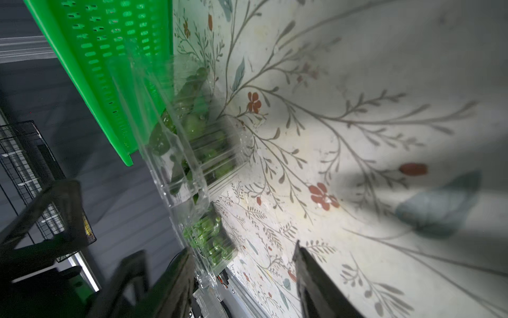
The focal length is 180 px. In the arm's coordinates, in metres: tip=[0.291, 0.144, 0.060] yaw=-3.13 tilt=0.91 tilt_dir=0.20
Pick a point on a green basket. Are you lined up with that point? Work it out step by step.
Green basket: pixel (89, 29)
Where the gripper would land if it went straight down: (310, 203)
Offset right in the picture ~ -0.174 m
Offset up in the picture ~ 0.092 m
Picture right, in the arm's axes = (cos(yaw), sin(yaw)) = (cos(-3.13), sin(-3.13)) = (-1.000, -0.012)
Picture up, in the arm's axes = (-sin(yaw), cos(yaw)) = (0.012, -1.000)
Move = offset right * picture right + offset up * picture up = -0.174 * (-1.000, -0.012) + 0.092 * (0.012, -1.000) = (0.175, -0.090) m
New position = tip + move = (0.291, 0.144) + (0.175, -0.090) = (0.466, 0.054) m
Distance to move = sqrt(0.175**2 + (-0.090)**2) = 0.197 m
Lined up (within 0.02 m)? 0.197 >= 0.02, so no
